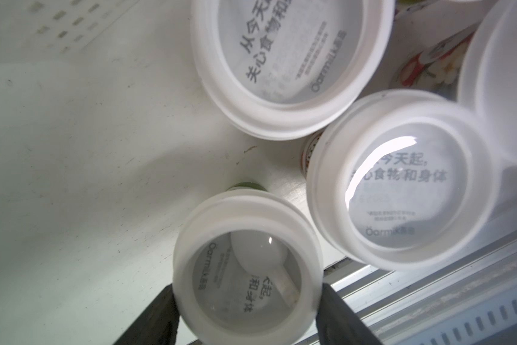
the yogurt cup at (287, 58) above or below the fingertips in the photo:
above
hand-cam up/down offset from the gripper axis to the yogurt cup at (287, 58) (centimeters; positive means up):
9.1
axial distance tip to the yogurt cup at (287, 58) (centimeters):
2.8
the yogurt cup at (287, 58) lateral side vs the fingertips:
right
